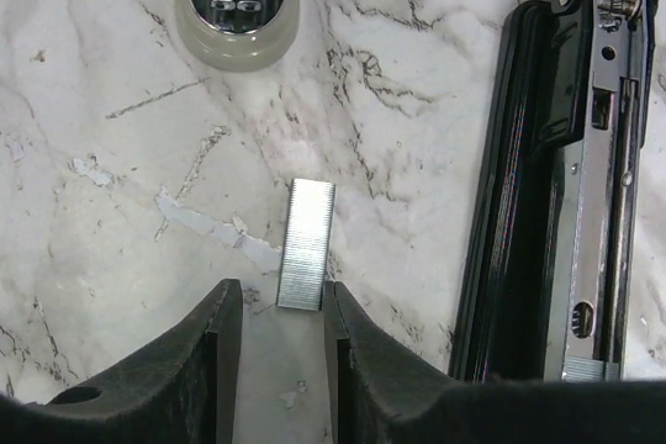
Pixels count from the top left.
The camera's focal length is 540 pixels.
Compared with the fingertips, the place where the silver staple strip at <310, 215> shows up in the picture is higher.
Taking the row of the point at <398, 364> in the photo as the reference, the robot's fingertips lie above it.
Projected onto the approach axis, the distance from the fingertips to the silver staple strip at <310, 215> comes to 0.022 m.
